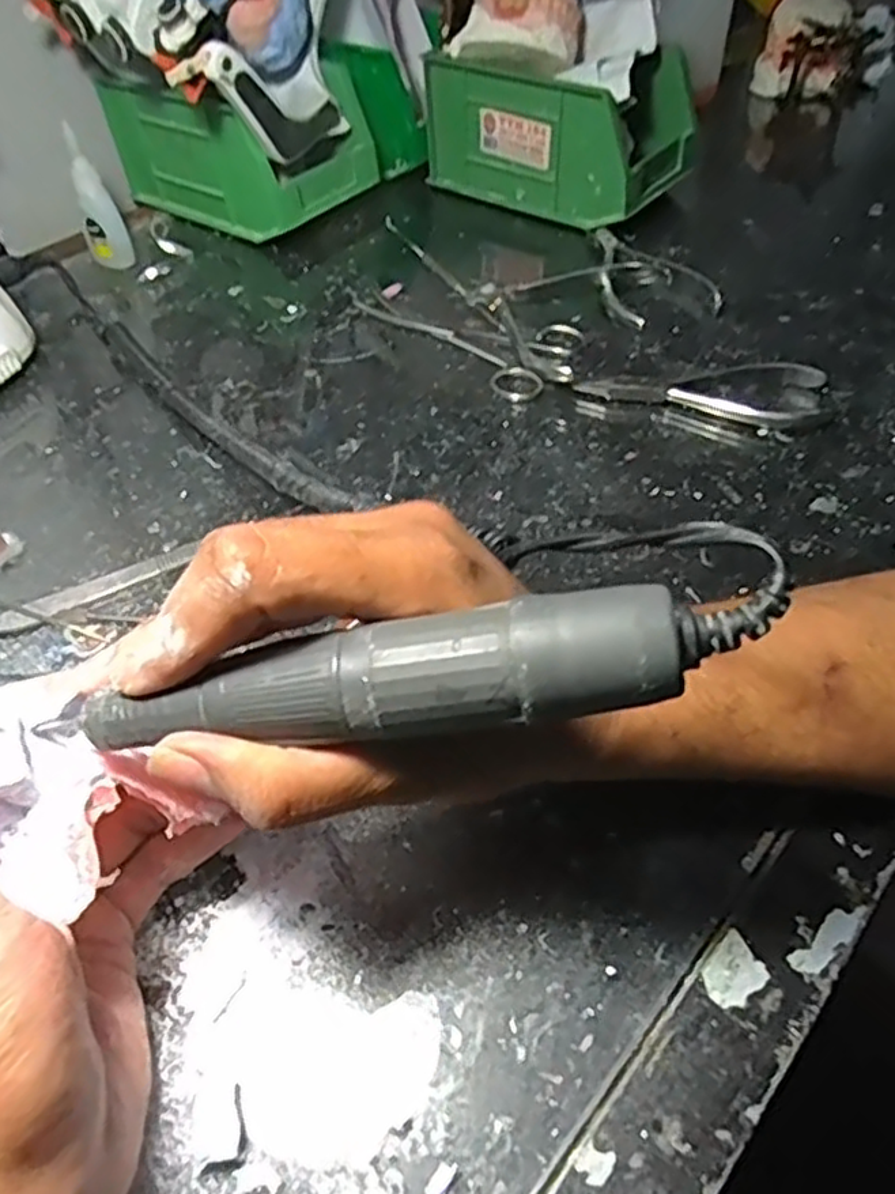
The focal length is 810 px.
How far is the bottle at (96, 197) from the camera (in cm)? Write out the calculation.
Edges: (64, 121), (120, 270)
Real span ≈ 10.3 cm
Span in pixels = √((120 − 64)² + (270 − 121)²) = 159 px
Depth = focal length × real span ÷ span in pixels = 810 × 10.3 ÷ 159 = 52.5 cm
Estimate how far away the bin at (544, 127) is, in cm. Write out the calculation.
Edges: (427, 134), (695, 134)
Real span ≈ 18.9 cm
Span in pixels = 695 − 427 = 268 px
Depth = focal length × real span ÷ span in pixels = 810 × 18.9 ÷ 268 = 57.1 cm
